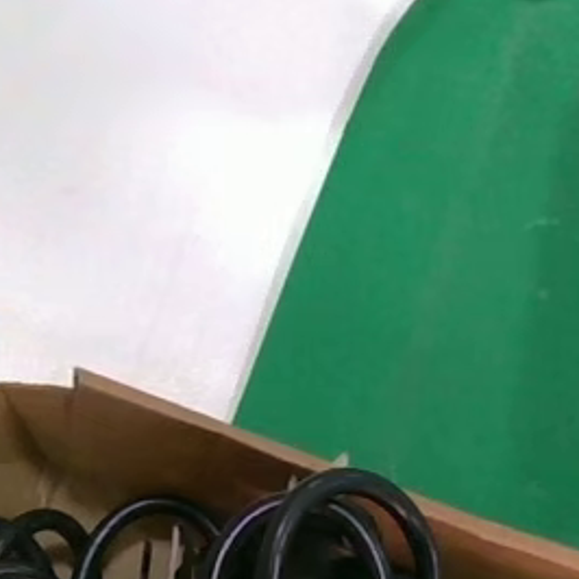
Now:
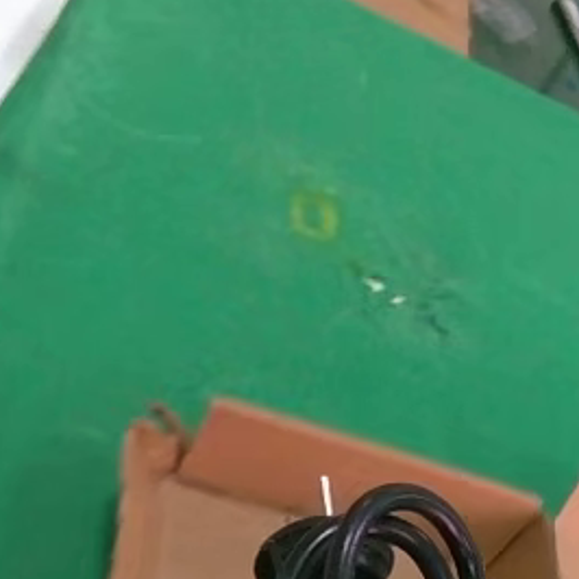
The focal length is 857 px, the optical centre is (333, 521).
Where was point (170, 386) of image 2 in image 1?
out of view
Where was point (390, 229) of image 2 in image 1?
out of view
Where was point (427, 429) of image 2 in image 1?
out of view
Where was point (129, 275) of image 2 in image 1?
out of view
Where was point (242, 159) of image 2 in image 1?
out of view
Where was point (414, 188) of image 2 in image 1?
out of view
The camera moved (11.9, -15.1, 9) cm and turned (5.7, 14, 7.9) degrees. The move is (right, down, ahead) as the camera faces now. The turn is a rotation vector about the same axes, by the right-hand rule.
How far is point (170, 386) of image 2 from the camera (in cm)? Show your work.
In image 1: out of view, so can't triangulate
Estimated depth ~ 42.9 cm
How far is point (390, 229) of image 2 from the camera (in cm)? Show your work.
In image 1: out of view, so can't triangulate
Estimated depth ~ 57.8 cm
